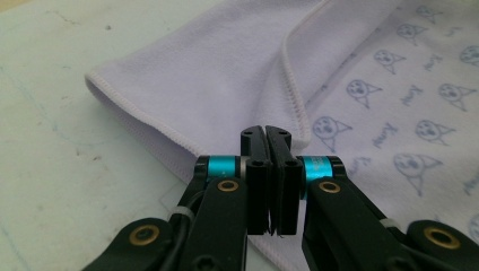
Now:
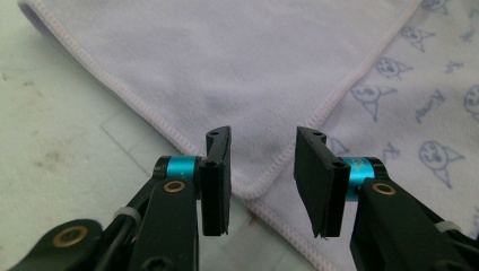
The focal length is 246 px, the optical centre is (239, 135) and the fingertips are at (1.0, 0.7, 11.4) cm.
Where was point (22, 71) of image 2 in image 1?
[91, 146]
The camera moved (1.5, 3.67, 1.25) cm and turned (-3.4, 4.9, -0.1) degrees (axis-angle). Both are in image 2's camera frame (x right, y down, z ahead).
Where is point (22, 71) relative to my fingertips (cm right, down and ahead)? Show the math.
Same point in image 1: (91, 146)
Lens distortion: small
Without the rotation = (91, 146) rotated by (3.4, -4.9, 0.1) degrees = (61, 131)
Disparity in y = 131 - 71 = 60 px
Pixels from centre = 131 - 135 = -4 px
Depth = (focal length * move down - pixels from centre * move ahead) / disparity = (246 * 3.67 - (-4) * 1.25) / 60 = (902.82 - (-5)) / 60 = 907.82 / 60 = 15.1 cm
Right of the camera ≈ -13.5 cm
Down from the camera ≈ -4.0 cm
Offset = (right, down, depth) - fingertips = (-13.5, -4.0, 15.1) - (1.0, 0.7, 11.4) = (-14.5, -4.7, 3.7) cm
Is that point where the fingertips would close? no
